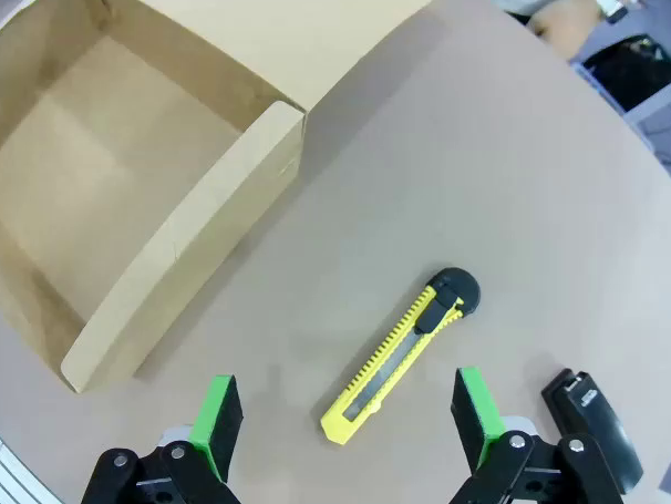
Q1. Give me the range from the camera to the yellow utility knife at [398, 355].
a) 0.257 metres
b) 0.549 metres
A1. a

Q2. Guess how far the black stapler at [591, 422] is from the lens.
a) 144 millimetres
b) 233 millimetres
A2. b

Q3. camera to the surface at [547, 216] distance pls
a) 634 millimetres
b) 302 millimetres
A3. b

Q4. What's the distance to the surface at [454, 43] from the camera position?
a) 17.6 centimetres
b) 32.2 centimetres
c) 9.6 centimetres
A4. b

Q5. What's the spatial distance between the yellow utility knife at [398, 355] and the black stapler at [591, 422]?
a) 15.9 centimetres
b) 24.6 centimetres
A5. a

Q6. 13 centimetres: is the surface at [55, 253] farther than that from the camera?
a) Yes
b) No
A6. a

